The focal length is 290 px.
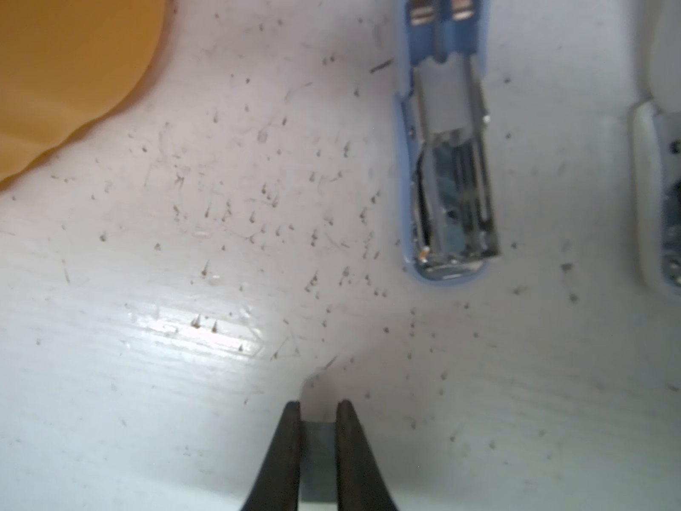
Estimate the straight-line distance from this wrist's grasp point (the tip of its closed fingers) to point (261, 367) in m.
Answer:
0.023

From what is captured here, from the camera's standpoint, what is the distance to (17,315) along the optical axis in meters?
0.092

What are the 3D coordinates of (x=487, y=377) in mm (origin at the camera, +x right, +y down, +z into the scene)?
(49, 39, 102)

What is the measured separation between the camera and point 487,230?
8.5 cm

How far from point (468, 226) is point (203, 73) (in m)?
0.095

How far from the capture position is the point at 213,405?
9.8cm

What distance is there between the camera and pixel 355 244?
97mm

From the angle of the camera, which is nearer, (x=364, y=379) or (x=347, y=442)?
(x=347, y=442)

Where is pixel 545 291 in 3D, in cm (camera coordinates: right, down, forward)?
(6.8, 1.1, 10.1)

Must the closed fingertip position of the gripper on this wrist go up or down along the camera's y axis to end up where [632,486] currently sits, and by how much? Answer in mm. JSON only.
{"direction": "down", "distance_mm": 25}

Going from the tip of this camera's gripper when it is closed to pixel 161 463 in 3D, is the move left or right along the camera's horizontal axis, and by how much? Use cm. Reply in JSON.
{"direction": "left", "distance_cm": 5.6}

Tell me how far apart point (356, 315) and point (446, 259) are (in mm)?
34

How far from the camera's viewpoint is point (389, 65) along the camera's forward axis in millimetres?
93

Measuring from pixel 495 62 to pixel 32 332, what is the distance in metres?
0.178

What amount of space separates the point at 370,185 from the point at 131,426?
11.5cm

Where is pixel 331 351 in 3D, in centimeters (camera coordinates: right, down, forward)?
(-0.3, 3.1, 9.9)

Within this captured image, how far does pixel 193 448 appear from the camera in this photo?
99 millimetres

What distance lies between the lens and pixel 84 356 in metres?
0.094

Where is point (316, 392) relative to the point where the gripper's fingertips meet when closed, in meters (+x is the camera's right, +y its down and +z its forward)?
(0.000, -0.004, 0.005)

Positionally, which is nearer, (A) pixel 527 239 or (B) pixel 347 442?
(B) pixel 347 442

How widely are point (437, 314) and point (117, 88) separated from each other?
0.383ft

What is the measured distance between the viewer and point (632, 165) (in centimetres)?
9.9

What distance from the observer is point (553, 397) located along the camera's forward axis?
0.104 m
